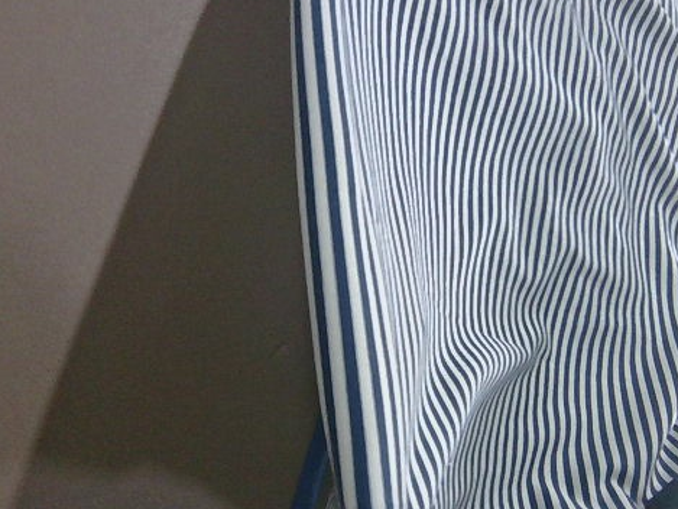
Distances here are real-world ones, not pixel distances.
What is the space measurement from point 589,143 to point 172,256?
23.0 centimetres

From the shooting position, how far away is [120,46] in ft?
0.711

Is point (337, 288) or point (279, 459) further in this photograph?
point (279, 459)

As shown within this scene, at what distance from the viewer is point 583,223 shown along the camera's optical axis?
1.116 feet

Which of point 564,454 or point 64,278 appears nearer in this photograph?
point 64,278

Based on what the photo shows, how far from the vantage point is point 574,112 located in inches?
13.48

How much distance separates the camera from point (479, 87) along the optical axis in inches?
12.08

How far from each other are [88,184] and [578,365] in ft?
0.768

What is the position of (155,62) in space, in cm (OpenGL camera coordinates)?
(-6.0, 6.3, -22.3)

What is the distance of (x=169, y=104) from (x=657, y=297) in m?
0.273

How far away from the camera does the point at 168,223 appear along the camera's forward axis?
22.0 cm

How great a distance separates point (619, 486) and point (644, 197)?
168 mm

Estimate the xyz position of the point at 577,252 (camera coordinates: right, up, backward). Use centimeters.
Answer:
(11.8, 0.1, -33.4)

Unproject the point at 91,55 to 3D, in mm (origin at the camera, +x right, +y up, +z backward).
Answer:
(-77, 62, -211)

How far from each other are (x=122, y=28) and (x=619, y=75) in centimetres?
28.1

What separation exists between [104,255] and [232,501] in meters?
0.091

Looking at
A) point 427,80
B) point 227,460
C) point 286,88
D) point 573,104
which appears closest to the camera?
point 227,460

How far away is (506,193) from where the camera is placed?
1.027ft

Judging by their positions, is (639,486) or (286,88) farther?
(639,486)

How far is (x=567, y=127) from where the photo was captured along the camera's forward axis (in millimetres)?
339

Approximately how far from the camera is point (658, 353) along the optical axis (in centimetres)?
34.1

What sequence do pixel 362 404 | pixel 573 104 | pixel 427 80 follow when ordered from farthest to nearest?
pixel 573 104 → pixel 427 80 → pixel 362 404

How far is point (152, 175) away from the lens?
0.219 m
